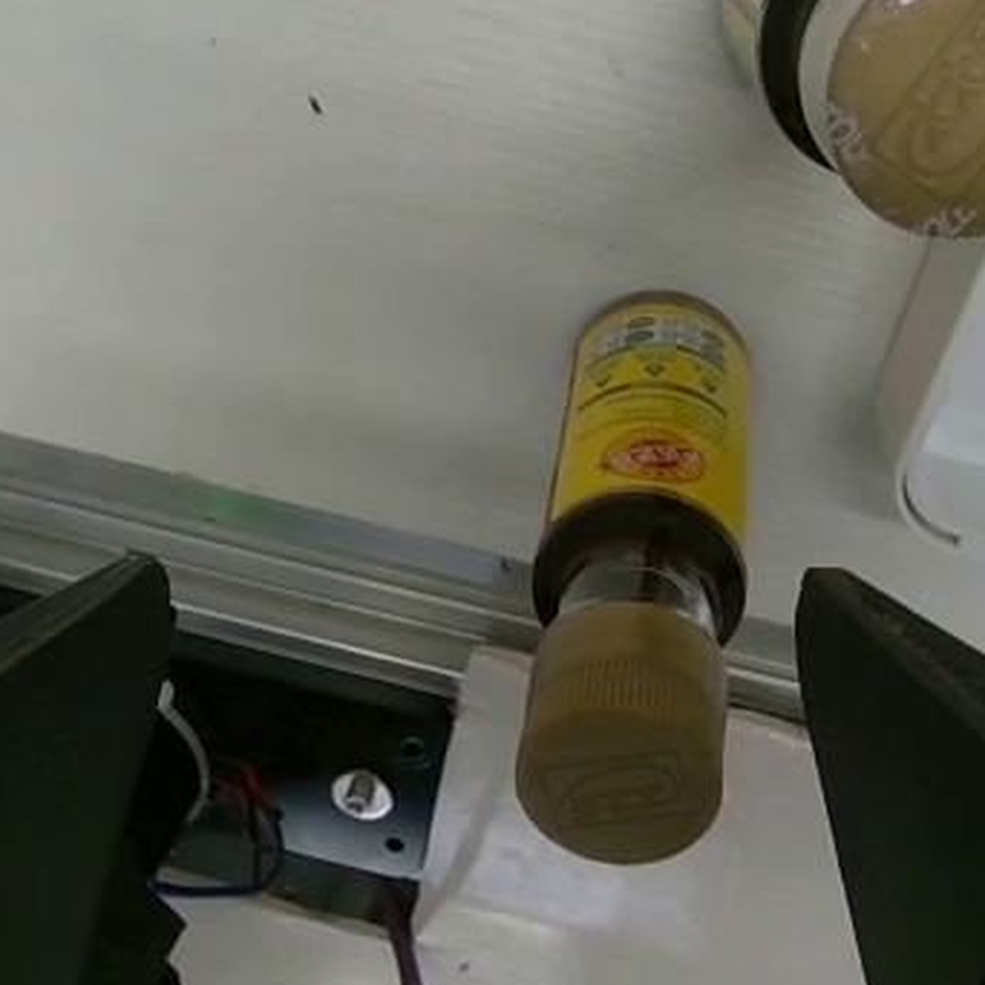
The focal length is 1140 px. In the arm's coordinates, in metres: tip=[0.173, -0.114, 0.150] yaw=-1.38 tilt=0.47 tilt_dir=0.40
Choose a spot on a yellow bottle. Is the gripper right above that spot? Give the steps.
Yellow bottle: pixel (640, 542)
Going straight down, the gripper lands at: (561, 294)
Offset right in the picture ≈ 0.022 m
Offset up in the picture ≈ -0.009 m
Picture right, in the arm's axes = (cos(yaw), sin(yaw)) = (cos(-1.38), sin(-1.38)) = (0.190, -0.982)
Picture up, in the arm's axes = (-sin(yaw), cos(yaw)) = (0.982, 0.190)
Move = offset right × picture right + offset up × picture up = 0.022 × (0.190, -0.982) + (-0.009) × (0.982, 0.190) = (-0.005, -0.023) m
New position = tip + move = (0.173, -0.114) + (-0.005, -0.023) = (0.168, -0.137) m
Distance to move = √((-0.005)² + (-0.023)²) = 0.024 m
Lined up (within 0.02 m)? 0.024 ≥ 0.02, so no
